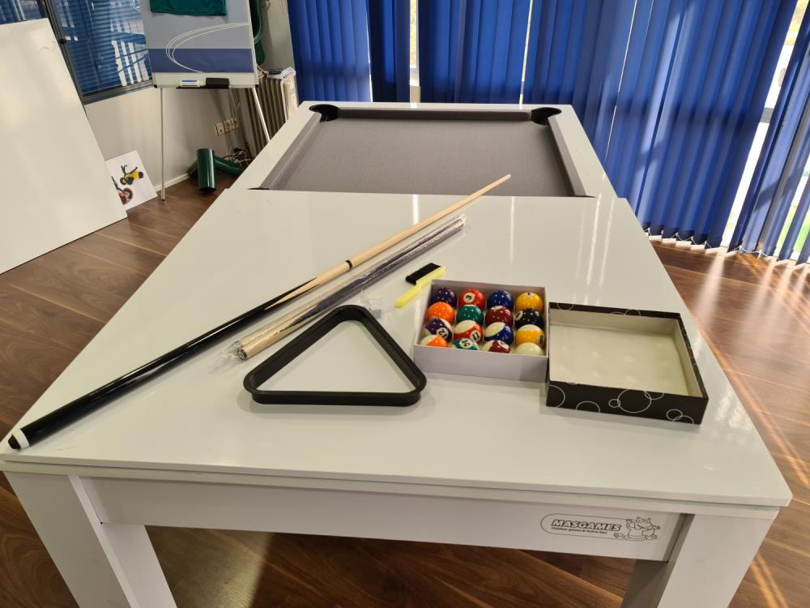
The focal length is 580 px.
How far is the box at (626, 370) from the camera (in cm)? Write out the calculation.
Edge pixels: (545, 377), (706, 391)
True span ≈ 29.7 cm
Span in pixels = sqrt((706 - 545)^2 + (391 - 377)^2) = 162 px
Distance = focal length * true span / span in pixels = 580 * 29.7 / 162 = 106.3 cm
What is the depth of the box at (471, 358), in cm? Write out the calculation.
Edge pixels: (412, 354), (546, 354)
True span ≈ 26.7 cm
Span in pixels = 546 - 412 = 134 px
Distance = focal length * true span / span in pixels = 580 * 26.7 / 134 = 115.6 cm
